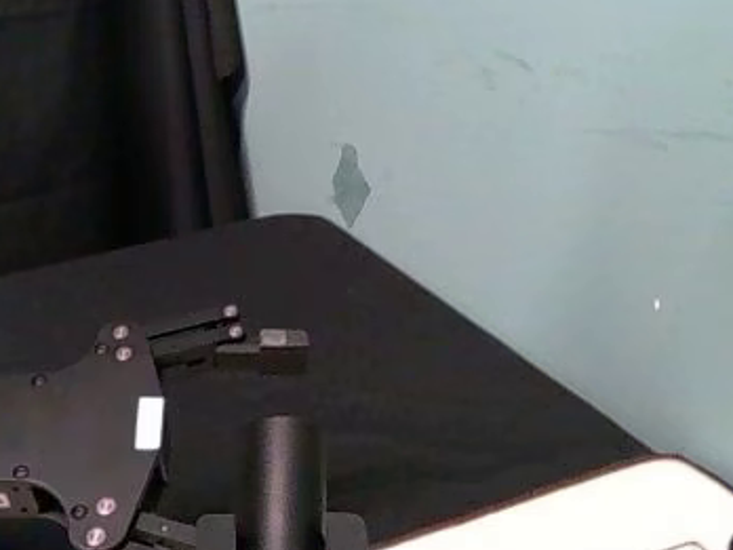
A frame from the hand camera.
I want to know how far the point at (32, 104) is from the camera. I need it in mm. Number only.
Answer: 822
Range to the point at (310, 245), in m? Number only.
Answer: 0.739
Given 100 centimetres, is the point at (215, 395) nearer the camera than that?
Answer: yes
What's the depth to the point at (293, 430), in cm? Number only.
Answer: 17.0
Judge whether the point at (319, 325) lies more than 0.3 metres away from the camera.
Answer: yes
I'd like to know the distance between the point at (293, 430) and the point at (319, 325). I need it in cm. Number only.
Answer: 43.6
